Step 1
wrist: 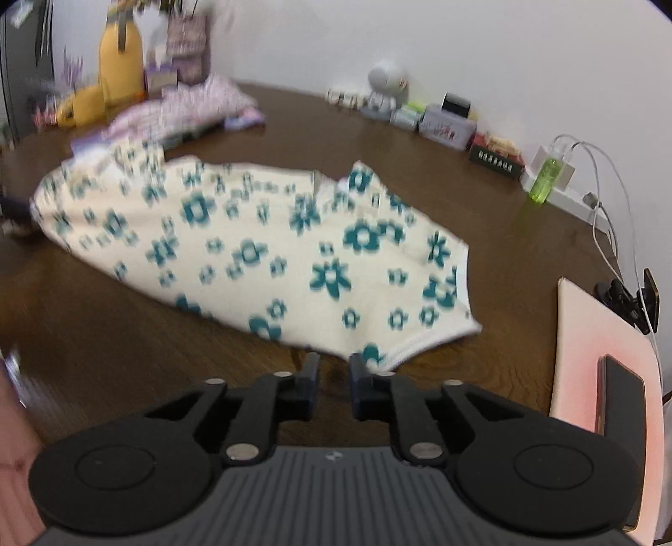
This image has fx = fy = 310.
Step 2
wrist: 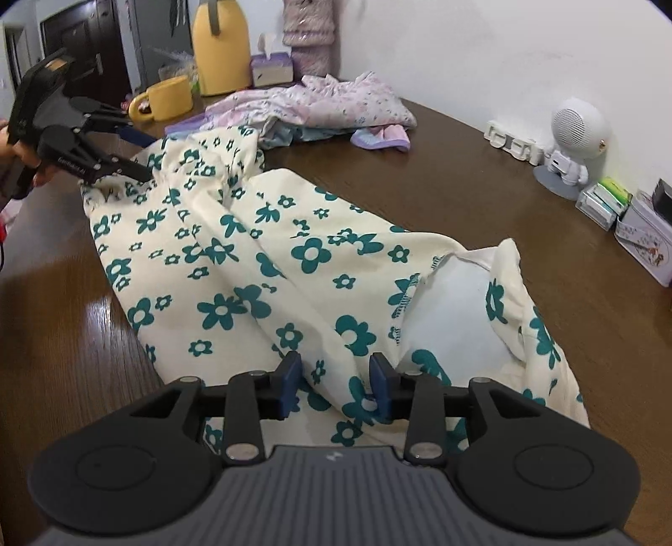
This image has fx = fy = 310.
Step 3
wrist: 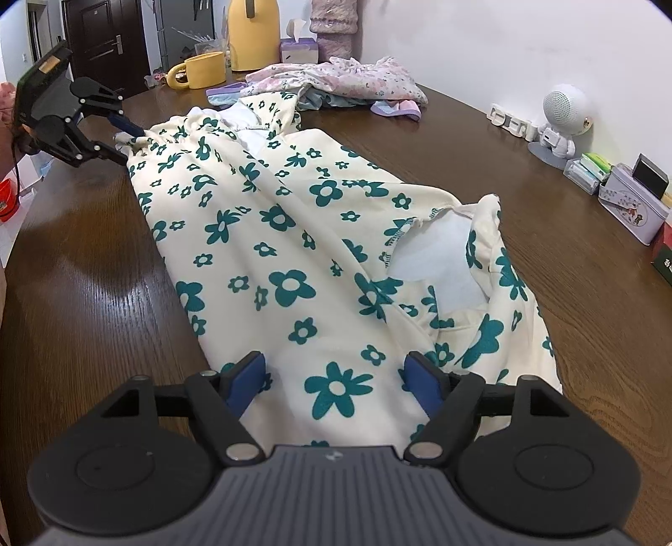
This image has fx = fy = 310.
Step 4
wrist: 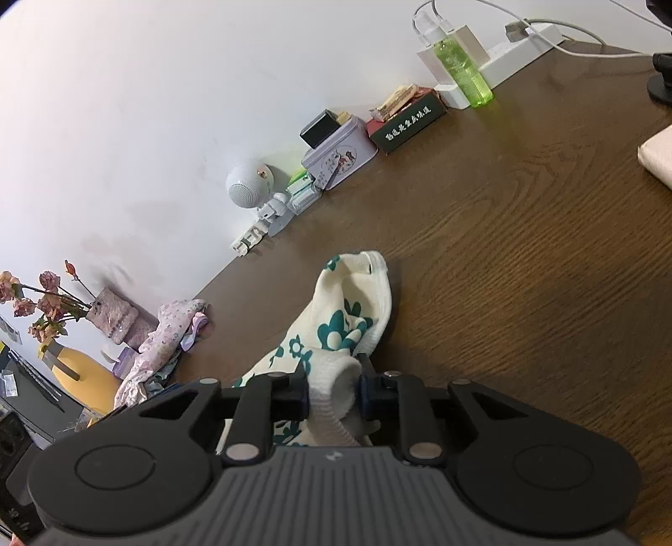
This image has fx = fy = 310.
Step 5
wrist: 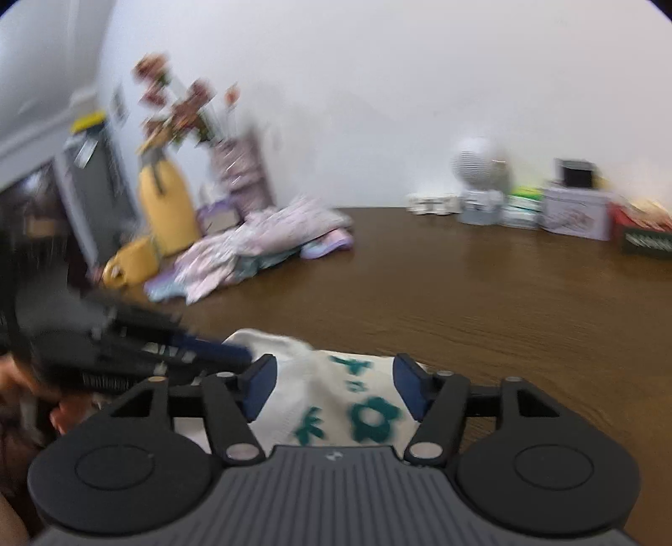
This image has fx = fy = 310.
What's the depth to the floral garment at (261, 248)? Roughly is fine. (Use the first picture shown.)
26 cm
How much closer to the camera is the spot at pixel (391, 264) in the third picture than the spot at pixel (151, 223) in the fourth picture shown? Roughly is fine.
45 cm
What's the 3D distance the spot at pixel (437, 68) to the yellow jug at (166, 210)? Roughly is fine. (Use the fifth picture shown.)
69 cm
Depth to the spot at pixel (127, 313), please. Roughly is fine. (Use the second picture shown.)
18 cm
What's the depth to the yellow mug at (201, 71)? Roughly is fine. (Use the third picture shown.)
53 cm
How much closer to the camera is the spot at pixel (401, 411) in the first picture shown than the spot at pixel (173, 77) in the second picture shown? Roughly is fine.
49 cm
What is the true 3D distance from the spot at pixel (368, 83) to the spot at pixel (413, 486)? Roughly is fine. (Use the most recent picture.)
63 cm
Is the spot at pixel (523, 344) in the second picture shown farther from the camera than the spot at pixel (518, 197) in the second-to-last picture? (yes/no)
no
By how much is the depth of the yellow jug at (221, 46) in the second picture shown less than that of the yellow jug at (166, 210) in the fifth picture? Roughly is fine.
19 cm
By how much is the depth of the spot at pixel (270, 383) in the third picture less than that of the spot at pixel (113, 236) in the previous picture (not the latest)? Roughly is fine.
54 cm
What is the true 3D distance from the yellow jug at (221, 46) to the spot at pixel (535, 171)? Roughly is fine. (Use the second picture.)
68 cm
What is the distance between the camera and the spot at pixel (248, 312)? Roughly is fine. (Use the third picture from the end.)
16 cm
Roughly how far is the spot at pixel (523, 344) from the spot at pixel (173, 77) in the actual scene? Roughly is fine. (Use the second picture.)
85 cm
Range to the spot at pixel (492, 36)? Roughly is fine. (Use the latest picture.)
32 cm
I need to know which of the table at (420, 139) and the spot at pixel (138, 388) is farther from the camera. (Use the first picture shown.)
the table at (420, 139)
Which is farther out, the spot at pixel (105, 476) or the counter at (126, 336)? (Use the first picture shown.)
the counter at (126, 336)
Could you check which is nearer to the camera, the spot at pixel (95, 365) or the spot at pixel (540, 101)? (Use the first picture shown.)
the spot at pixel (95, 365)
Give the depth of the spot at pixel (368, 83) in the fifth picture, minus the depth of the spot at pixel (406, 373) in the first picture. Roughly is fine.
31 cm
